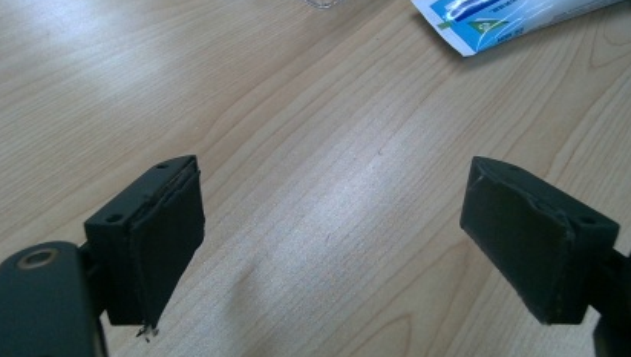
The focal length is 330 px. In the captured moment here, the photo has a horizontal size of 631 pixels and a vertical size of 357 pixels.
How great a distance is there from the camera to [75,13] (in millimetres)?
218

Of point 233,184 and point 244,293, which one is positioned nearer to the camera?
point 244,293

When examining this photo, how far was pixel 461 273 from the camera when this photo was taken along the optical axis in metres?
0.132

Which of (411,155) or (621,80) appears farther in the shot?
(621,80)

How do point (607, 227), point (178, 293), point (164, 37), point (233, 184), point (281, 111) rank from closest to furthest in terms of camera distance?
point (607, 227)
point (178, 293)
point (233, 184)
point (281, 111)
point (164, 37)

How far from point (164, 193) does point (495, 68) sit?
0.625 feet

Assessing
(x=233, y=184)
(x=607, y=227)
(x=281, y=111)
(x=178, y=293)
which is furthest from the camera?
(x=281, y=111)

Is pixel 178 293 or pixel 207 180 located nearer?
pixel 178 293

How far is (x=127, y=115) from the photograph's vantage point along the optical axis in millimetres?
173

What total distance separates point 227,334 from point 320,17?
0.622ft

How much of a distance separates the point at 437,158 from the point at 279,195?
7.7 cm

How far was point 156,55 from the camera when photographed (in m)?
0.196

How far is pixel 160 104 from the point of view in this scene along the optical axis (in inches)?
6.95

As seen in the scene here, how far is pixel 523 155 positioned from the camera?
0.524 ft

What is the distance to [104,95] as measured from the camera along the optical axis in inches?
7.08

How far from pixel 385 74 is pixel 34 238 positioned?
0.610 ft

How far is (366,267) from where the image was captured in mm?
133

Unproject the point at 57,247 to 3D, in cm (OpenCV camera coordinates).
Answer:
(-5.1, 1.4, 6.4)

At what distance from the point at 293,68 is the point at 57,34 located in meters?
0.153

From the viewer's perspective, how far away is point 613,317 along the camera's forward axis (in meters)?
0.064

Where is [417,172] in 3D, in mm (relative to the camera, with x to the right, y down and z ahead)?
(47, -3, 155)

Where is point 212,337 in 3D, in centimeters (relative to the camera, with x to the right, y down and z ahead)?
(-3.8, 5.8, 12.0)

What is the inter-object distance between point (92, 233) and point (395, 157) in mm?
128
